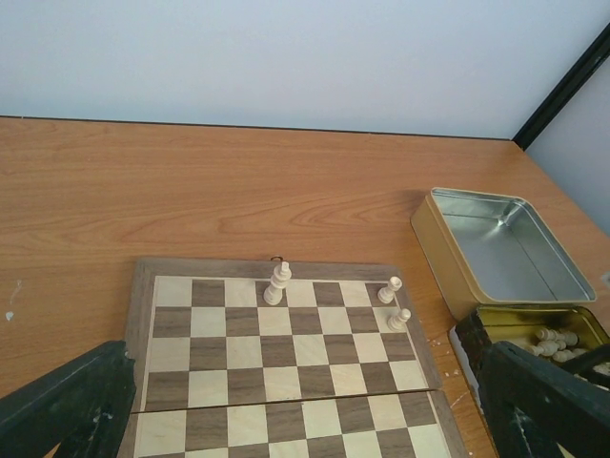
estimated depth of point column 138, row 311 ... 32 cm
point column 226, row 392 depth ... 30 cm
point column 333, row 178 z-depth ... 56 cm
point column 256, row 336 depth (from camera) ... 34 cm
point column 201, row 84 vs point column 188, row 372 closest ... point column 188, row 372
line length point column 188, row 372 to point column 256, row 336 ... 7 cm
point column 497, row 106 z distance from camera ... 77 cm
